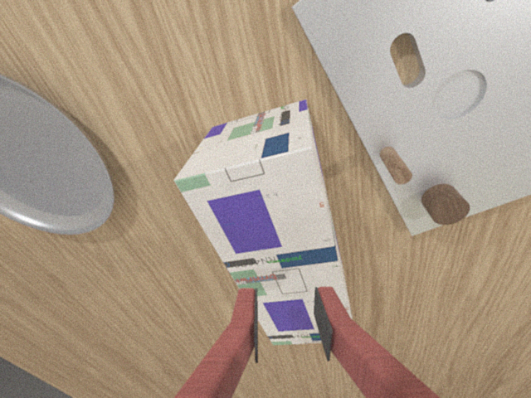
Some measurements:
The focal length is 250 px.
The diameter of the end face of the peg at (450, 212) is 2.6 centimetres.
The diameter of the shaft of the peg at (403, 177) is 1.1 centimetres.
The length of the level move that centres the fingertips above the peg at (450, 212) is 12.2 centimetres.
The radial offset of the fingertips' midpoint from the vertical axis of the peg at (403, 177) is 8.4 centimetres.
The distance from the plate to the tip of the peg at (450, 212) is 2.0 centimetres.
